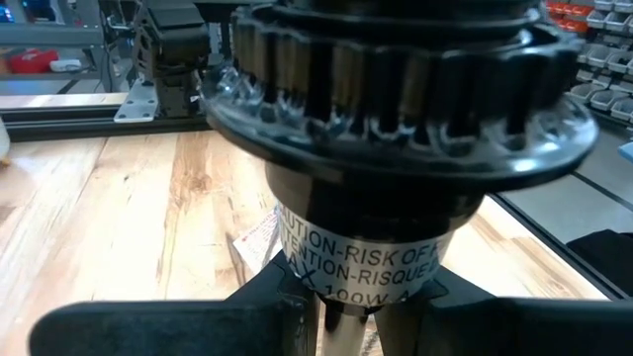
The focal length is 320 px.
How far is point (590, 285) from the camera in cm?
26.0

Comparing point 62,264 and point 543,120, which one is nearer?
point 543,120

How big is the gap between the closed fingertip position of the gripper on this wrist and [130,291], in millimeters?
196

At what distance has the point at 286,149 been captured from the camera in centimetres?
4.4

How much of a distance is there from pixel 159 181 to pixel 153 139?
0.092 meters

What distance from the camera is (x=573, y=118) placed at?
46mm

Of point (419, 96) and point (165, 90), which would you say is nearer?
point (419, 96)

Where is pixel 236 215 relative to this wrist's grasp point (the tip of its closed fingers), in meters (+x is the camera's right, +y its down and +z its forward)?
(-0.086, 0.013, 0.185)

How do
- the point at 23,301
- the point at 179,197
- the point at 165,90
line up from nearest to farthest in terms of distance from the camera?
the point at 23,301 < the point at 179,197 < the point at 165,90

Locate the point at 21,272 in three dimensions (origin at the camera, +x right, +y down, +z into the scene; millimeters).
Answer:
(-218, 68, 232)

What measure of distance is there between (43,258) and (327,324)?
27.2cm

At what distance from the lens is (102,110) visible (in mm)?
412

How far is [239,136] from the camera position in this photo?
0.152ft

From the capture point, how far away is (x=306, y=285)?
0.064 meters

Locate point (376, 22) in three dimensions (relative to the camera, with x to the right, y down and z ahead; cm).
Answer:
(0.8, -2.1, 4.3)

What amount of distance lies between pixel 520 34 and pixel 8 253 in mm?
342

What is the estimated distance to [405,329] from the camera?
68 millimetres

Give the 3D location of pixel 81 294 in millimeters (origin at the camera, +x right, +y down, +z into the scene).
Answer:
(-167, 80, 222)

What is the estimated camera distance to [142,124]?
1.303 ft

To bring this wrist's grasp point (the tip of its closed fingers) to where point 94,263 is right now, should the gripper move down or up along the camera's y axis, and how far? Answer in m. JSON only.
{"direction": "down", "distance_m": 0.045}

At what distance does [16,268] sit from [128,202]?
0.089 m

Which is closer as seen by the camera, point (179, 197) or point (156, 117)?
point (179, 197)

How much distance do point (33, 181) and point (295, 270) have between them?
37.0 centimetres

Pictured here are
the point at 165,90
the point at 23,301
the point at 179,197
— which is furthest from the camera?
the point at 165,90

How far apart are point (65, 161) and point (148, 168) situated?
92mm

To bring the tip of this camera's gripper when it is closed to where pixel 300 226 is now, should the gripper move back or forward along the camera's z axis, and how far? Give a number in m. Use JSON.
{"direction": "back", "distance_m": 0.052}

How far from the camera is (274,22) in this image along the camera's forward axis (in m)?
0.047
